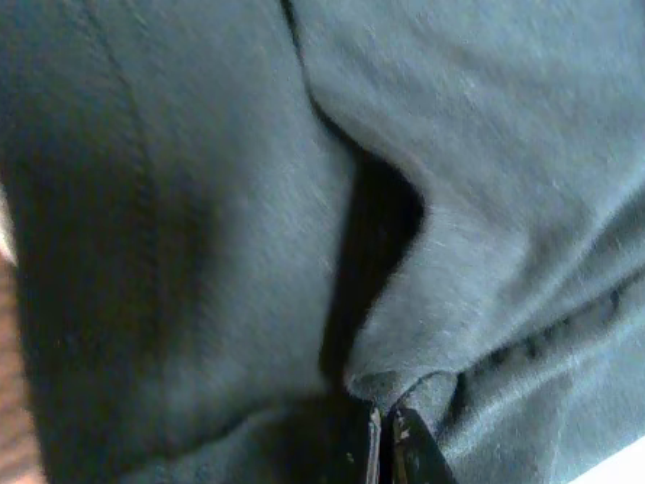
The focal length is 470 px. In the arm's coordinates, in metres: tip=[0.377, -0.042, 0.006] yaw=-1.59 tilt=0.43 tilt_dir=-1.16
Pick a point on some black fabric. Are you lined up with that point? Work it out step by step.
Black fabric: at (532, 218)
Going straight down, the gripper lands at: (365, 398)
Offset right in the image ≈ 0.045 m
Offset up in the image ≈ 0.038 m
Image right, in the arm's axes = (cos(yaw), sin(yaw)) = (cos(-1.59), sin(-1.59)) = (-0.019, -1.000)
Image up, in the arm's axes = (-sin(yaw), cos(yaw)) = (1.000, -0.019)
Move = offset right · image right + offset up · image up = 0.045 · (-0.019, -1.000) + 0.038 · (1.000, -0.019) = (0.037, -0.046) m
New position = tip + move = (0.377, -0.042) + (0.037, -0.046) = (0.414, -0.088) m
Distance to move = √(0.037² + (-0.046)²) = 0.059 m
Lined up (within 0.02 m)? 0.059 ≥ 0.02, so no
